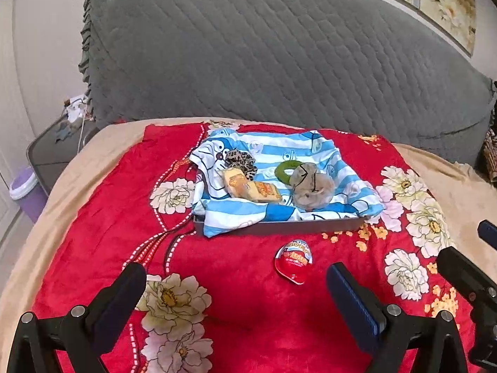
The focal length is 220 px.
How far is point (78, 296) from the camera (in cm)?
23.9
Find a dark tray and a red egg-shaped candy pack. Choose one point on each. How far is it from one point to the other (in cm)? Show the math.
Dark tray: pixel (276, 229), depth ≈ 34.9 cm
Red egg-shaped candy pack: pixel (293, 260), depth ≈ 28.9 cm
Gap across the image ≈ 4.1 cm
Depth gap = 34.9 − 28.9 = 6.0 cm
Total distance = √(gap across the image² + depth gap²) = √(4.1² + 6.0²) = 7.3 cm
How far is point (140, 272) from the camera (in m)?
0.10
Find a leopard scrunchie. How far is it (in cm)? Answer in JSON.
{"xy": [242, 163], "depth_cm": 44.6}
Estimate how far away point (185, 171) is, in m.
0.45
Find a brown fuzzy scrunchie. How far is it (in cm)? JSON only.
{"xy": [311, 187], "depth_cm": 38.8}
